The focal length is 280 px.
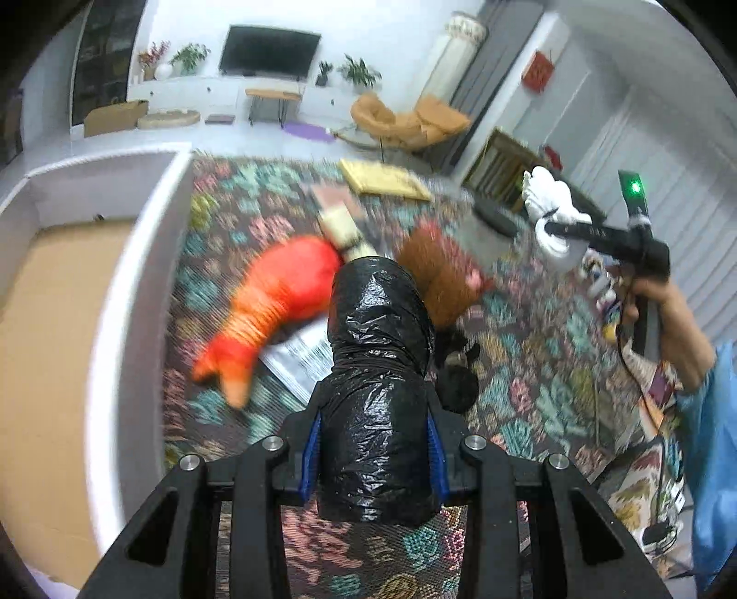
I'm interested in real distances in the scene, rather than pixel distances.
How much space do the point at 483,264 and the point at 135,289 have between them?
17.01 inches

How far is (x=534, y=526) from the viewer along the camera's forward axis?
5.2cm

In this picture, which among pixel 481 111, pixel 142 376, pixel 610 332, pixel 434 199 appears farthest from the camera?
pixel 481 111

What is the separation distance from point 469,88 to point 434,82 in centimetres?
32.8

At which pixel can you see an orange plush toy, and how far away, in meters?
(281, 308), 0.237 meters

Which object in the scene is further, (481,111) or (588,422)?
(481,111)

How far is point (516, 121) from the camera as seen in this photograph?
73.74 inches

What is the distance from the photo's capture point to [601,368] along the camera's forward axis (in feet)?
1.544

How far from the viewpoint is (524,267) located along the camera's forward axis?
1.904ft

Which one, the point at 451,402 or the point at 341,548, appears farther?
the point at 451,402

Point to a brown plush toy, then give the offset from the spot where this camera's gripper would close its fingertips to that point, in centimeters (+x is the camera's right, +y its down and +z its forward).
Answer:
(442, 276), offset (7.7, -7.9, 17.7)

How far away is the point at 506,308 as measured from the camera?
0.441 metres

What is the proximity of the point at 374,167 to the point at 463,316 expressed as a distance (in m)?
0.388

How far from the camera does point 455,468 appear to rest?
6.8 centimetres

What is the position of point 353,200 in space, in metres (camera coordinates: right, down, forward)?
(-0.033, -0.194, 0.448)

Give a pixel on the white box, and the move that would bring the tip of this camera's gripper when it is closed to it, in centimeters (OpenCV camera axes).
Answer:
(138, 285), offset (-16.2, -5.6, 1.5)

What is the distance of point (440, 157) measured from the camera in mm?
2321

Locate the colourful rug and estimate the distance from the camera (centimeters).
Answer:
(529, 350), 39.7 centimeters

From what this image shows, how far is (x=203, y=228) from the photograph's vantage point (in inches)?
12.25

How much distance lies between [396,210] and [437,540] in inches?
20.04

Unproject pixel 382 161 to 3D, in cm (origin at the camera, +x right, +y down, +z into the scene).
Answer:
(7.7, -125.7, 207.2)
